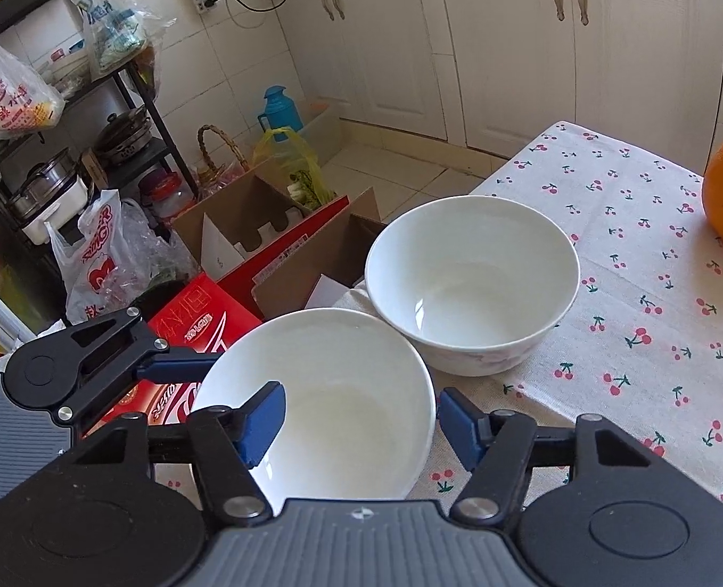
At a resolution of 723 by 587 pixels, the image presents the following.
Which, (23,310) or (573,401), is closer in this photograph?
(573,401)

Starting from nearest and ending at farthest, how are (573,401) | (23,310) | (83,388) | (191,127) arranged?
(83,388) → (573,401) → (23,310) → (191,127)

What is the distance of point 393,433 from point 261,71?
67.83 inches

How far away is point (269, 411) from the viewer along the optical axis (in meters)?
0.11

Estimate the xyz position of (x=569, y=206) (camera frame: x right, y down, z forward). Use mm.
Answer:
(165, -70, 278)

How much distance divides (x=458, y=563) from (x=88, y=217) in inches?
41.88

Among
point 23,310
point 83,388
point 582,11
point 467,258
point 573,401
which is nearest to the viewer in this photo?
point 83,388

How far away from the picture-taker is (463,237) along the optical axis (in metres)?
0.23

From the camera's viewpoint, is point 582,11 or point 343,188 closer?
point 582,11

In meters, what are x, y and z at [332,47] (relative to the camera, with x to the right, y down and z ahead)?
(-0.113, -0.956, 1.327)

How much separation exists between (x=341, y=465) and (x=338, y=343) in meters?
0.05

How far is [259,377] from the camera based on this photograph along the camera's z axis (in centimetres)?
17.3

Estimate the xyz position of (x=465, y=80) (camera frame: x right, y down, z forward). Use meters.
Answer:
(0.311, -0.640, 1.039)

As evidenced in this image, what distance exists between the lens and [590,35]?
2.162ft

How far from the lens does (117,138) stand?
105.9cm

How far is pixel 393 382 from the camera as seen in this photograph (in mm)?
157

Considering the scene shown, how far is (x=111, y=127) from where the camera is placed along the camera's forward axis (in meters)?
1.05

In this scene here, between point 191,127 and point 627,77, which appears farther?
point 191,127

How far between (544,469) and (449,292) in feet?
0.42

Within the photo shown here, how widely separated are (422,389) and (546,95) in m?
1.03

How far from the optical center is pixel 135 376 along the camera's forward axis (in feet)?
0.55

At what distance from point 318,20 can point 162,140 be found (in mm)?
740

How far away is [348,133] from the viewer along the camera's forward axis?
1.61 metres
